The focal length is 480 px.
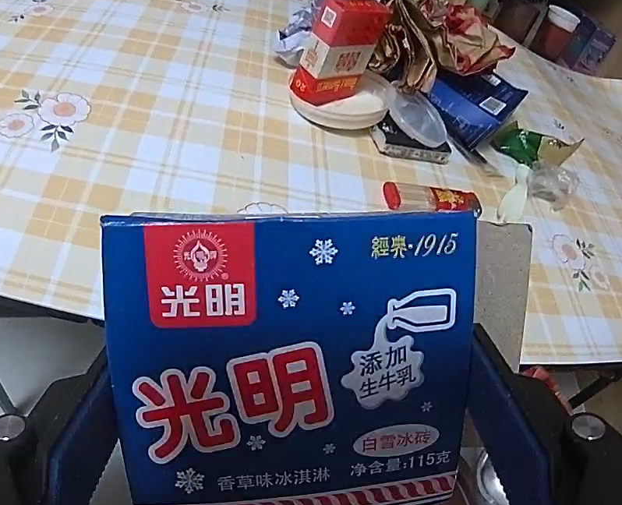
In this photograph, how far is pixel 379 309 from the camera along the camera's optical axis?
0.330 ft

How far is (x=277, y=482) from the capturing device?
0.324ft

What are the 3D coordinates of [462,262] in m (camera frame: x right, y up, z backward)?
(0.034, -0.003, -0.104)

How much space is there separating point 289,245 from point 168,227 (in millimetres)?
24

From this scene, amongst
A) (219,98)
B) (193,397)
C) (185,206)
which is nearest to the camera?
(193,397)

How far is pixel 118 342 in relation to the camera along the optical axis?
0.292 feet

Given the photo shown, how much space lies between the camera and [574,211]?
1.419ft

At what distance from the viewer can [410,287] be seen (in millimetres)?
102

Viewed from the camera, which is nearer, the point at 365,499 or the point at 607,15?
the point at 365,499

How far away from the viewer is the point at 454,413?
0.107m

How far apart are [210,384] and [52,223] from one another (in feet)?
0.672

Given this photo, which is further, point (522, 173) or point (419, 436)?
point (522, 173)

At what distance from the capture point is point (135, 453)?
90 millimetres

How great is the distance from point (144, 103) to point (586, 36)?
2.952ft

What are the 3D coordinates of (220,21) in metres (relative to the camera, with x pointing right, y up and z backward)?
(-0.094, 0.239, -0.451)

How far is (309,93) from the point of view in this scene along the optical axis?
0.370 meters

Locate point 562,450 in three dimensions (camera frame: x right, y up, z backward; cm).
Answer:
(4.4, -3.6, -7.1)

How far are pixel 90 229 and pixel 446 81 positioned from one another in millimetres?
334

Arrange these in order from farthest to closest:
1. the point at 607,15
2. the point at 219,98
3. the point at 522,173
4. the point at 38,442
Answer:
the point at 607,15, the point at 522,173, the point at 219,98, the point at 38,442

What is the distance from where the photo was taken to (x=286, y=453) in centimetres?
9.8

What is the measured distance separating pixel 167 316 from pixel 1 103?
0.305m

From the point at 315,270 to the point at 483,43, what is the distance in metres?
0.379

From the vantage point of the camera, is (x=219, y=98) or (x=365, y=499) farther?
(x=219, y=98)
